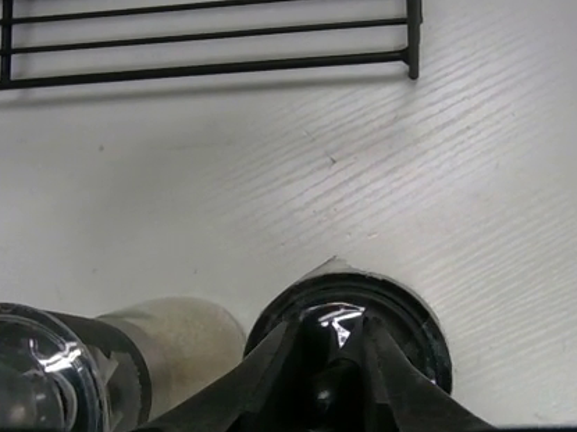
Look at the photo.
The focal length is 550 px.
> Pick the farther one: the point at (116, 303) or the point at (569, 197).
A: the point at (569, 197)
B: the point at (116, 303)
B: the point at (116, 303)
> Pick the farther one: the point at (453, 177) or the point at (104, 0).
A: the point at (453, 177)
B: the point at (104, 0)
B: the point at (104, 0)
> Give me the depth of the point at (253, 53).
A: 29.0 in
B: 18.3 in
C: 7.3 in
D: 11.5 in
D: 11.5 in
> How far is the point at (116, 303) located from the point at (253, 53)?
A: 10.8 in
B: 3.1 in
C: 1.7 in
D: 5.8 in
D: 5.8 in
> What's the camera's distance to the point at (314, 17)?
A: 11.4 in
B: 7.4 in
A: 11.4 in
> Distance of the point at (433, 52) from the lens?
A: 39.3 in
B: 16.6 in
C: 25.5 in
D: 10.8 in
D: 10.8 in
